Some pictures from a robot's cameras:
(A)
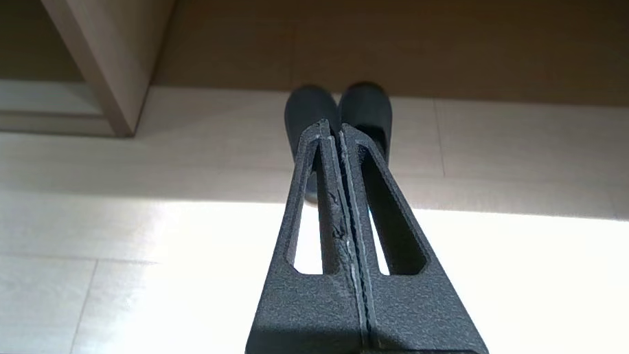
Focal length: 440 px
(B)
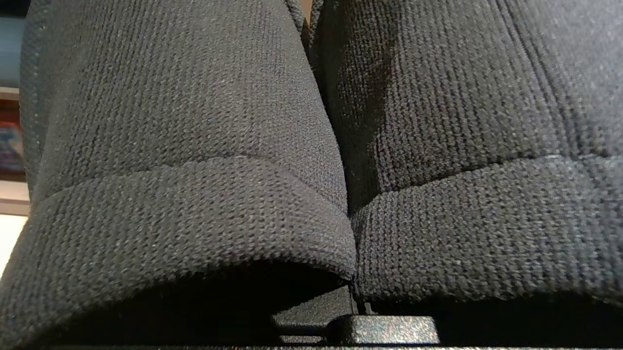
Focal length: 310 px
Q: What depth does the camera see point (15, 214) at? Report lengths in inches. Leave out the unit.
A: 38.1
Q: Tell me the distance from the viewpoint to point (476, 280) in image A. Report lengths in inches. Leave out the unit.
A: 29.7
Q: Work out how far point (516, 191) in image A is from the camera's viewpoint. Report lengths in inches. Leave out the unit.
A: 32.9
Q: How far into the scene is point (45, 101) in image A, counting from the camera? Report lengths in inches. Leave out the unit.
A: 31.9
